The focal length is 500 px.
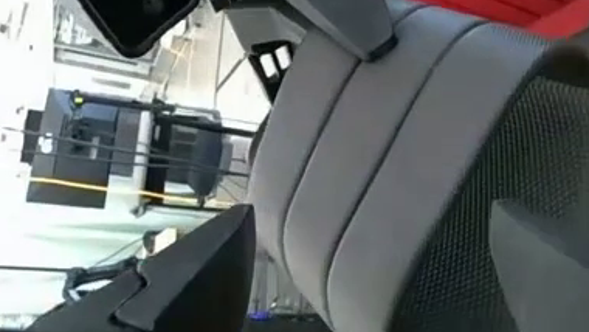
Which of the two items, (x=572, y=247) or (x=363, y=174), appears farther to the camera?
(x=363, y=174)

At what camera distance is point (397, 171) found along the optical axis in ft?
0.41

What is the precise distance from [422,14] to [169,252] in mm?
95

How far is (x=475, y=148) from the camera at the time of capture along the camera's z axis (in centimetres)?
11.3

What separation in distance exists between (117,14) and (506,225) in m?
0.15

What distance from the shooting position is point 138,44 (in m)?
0.19

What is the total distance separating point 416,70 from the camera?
0.13 meters

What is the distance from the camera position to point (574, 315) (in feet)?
0.25

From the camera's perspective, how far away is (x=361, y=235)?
13.0 cm

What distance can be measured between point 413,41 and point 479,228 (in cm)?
5.2

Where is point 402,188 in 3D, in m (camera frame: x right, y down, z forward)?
(0.027, 0.005, 0.124)

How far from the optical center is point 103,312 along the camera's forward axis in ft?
0.21

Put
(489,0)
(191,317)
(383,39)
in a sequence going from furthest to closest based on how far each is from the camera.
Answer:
(489,0) > (383,39) > (191,317)

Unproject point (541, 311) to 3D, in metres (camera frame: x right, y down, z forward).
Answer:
(0.043, 0.025, 0.086)

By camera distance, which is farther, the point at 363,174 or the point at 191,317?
the point at 363,174

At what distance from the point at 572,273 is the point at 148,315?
0.203ft

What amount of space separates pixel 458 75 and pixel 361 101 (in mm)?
28

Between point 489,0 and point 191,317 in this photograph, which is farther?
point 489,0

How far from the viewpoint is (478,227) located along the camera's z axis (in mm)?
128

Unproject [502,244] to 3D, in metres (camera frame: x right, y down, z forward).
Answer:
(0.042, 0.016, 0.099)

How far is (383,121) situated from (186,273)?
0.244 feet

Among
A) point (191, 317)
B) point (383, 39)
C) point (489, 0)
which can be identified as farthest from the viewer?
point (489, 0)

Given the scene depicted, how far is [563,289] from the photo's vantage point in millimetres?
79
